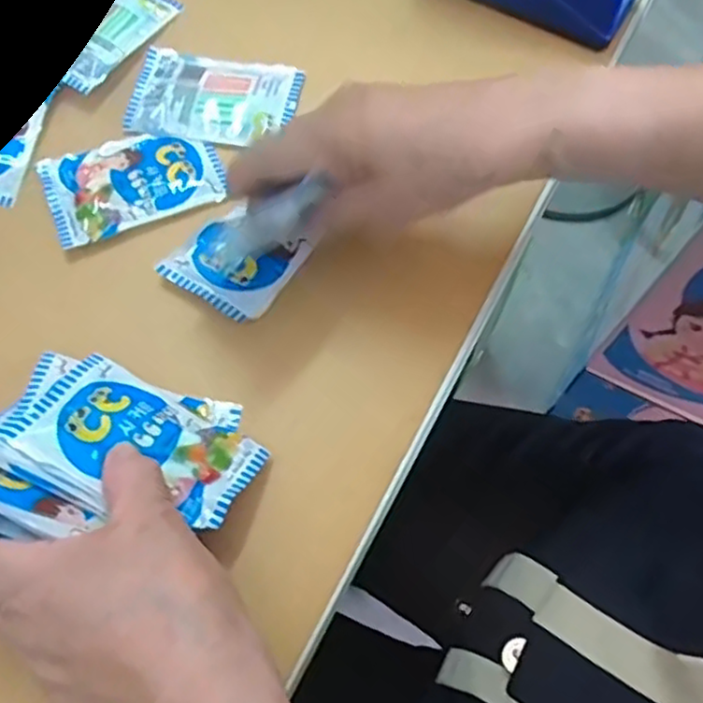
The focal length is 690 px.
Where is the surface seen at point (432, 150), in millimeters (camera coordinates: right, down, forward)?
(36, -88, 305)

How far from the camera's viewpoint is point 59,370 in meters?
0.34

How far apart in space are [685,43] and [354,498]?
4.205 ft

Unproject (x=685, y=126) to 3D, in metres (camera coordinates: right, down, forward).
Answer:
(0.147, -0.099, 0.304)

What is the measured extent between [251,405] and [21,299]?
15.6 centimetres

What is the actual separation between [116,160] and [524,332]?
0.77 metres

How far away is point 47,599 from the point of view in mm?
257

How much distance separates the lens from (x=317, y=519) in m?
0.35

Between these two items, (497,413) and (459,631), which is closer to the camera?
(459,631)

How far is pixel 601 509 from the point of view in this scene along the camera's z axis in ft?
1.33

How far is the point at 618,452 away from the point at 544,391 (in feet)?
1.95

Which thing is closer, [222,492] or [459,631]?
[222,492]

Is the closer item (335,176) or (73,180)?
(335,176)

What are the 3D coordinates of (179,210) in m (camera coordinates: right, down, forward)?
(-0.101, -0.083, 0.406)

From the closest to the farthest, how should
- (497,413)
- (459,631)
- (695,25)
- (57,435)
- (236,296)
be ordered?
(57,435), (236,296), (459,631), (497,413), (695,25)

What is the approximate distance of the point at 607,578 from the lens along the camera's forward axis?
1.113 feet

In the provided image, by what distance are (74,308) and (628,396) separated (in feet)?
2.23

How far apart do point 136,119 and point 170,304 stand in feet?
0.45

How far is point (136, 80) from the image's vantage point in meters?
0.45

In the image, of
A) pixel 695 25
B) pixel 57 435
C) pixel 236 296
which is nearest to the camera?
pixel 57 435

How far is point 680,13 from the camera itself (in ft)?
4.21

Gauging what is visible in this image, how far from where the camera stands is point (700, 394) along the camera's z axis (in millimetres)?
744

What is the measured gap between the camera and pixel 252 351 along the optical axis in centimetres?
37.2
